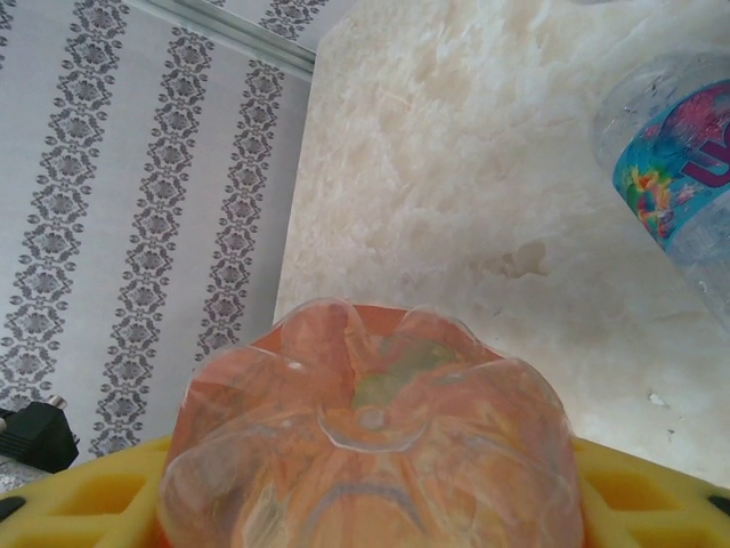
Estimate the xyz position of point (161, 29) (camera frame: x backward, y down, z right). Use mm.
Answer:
(-737, -414, -339)

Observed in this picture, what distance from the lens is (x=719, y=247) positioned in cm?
17.9

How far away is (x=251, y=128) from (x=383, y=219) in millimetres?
433

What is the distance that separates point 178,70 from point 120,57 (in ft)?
0.28

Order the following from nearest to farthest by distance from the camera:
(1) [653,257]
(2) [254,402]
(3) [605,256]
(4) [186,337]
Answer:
1. (2) [254,402]
2. (1) [653,257]
3. (3) [605,256]
4. (4) [186,337]

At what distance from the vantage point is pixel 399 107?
20.76 inches

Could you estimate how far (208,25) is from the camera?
764mm

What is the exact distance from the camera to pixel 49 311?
65.6cm

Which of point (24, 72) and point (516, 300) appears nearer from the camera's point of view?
point (516, 300)

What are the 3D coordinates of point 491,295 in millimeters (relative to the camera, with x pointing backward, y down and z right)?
(-358, 13, 100)

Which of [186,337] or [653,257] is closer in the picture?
[653,257]

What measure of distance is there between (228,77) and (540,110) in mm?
631

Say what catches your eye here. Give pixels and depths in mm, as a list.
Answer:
- blue-labelled bottle [673, 160]: 188 mm

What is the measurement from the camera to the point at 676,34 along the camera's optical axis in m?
0.27

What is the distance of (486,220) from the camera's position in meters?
0.38

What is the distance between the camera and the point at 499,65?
1.292ft

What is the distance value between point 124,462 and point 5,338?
0.73 meters

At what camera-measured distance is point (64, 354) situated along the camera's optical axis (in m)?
0.67
